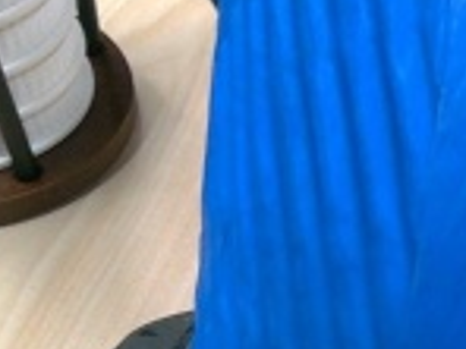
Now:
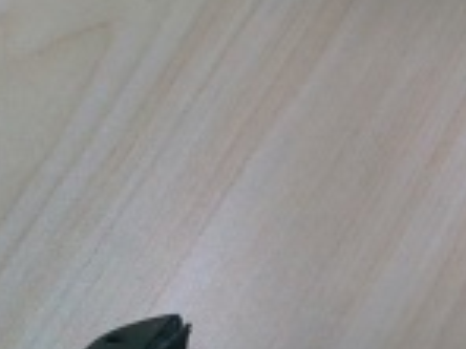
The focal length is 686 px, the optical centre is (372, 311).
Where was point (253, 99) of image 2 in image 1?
out of view
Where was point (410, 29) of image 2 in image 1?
out of view
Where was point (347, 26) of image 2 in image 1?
out of view
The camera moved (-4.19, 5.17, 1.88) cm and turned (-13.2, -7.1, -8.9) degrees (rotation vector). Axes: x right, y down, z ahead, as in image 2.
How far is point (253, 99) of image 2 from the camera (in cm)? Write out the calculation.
Same point in image 1: out of view, so can't triangulate
Depth ≈ 16.3 cm
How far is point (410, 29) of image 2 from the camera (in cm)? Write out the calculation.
Same point in image 1: out of view, so can't triangulate
Depth ≈ 17.6 cm
